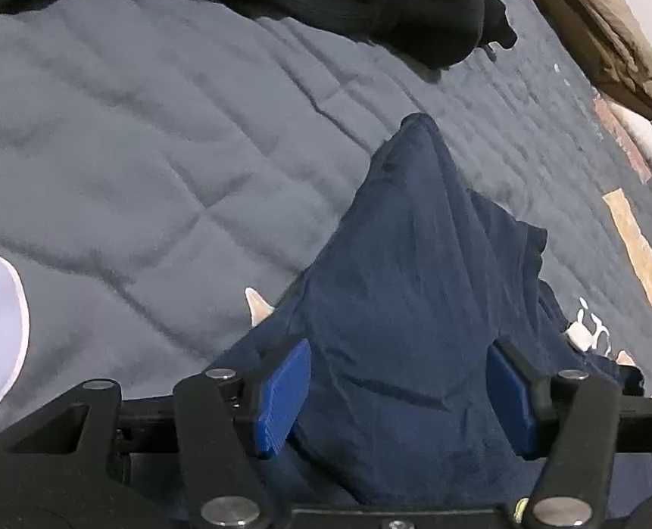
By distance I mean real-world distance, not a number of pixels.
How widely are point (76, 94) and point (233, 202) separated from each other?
3.12 inches

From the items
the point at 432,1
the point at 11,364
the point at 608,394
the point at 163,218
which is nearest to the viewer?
the point at 608,394

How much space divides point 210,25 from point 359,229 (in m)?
0.13

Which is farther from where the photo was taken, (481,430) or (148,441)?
(481,430)

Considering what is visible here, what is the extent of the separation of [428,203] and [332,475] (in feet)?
0.50

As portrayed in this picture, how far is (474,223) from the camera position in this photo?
324 mm

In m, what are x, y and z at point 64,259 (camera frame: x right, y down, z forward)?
(-0.084, 0.000, 0.168)

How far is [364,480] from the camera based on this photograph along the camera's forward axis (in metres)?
0.20

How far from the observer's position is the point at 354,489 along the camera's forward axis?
0.20 metres

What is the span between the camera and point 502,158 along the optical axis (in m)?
0.49

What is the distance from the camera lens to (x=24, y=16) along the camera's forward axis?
0.19 meters

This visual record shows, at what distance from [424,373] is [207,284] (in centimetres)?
10.8

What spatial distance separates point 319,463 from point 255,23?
23.7cm

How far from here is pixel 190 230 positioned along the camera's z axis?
0.695 ft

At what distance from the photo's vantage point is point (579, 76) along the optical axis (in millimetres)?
1132

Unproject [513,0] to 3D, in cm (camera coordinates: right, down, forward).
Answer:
(35.9, -51.7, 98.2)

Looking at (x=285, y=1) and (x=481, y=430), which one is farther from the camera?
(x=285, y=1)

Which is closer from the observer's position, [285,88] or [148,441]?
[148,441]

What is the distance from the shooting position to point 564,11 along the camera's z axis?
1.14 metres

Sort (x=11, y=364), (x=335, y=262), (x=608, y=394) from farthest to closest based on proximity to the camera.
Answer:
(x=335, y=262)
(x=11, y=364)
(x=608, y=394)

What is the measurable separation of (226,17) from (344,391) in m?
0.20

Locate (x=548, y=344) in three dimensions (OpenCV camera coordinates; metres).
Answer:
(0.159, 0.061, 0.386)

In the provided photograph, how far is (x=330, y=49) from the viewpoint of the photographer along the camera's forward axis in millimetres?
351
